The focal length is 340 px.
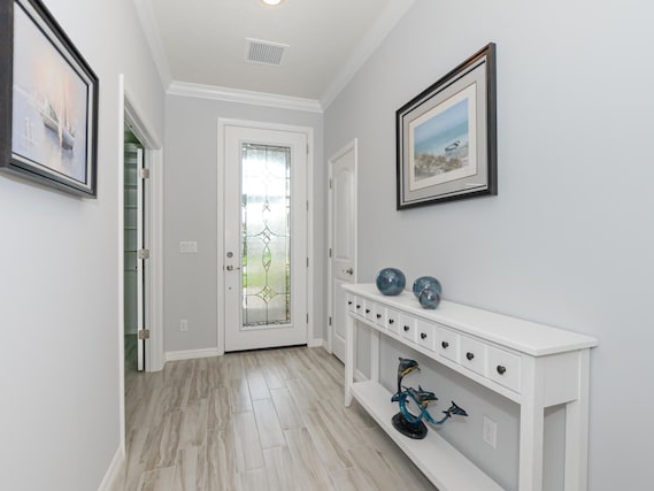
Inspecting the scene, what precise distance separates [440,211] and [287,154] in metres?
2.31

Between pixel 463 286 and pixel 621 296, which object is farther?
pixel 463 286

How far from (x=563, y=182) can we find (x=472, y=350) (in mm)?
670

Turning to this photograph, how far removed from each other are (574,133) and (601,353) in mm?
715

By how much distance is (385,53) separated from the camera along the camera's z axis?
8.04 feet

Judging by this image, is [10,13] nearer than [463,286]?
Yes

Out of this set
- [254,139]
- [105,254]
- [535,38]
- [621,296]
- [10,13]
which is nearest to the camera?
[10,13]

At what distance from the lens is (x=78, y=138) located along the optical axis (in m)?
1.27

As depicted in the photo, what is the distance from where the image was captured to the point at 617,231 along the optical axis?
1.03m

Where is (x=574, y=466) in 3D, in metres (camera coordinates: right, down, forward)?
(0.80, 0.72, 1.12)

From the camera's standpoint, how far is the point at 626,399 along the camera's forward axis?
3.34 feet

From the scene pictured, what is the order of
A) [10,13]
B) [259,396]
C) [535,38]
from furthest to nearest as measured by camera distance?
[259,396]
[535,38]
[10,13]

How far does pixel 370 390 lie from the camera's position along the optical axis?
233 cm

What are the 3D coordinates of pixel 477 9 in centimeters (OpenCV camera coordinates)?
(69, -108, 158)

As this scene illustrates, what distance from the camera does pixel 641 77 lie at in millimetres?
976

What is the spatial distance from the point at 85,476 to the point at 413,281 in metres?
1.81

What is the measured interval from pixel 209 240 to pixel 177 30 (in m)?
1.81

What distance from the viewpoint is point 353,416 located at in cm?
230

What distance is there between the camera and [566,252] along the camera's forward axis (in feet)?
3.86

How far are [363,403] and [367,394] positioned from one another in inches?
3.9

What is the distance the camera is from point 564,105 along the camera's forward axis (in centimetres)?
118

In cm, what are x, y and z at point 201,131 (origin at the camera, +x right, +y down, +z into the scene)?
(-126, -114, 346)

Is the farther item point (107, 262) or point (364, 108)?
point (364, 108)
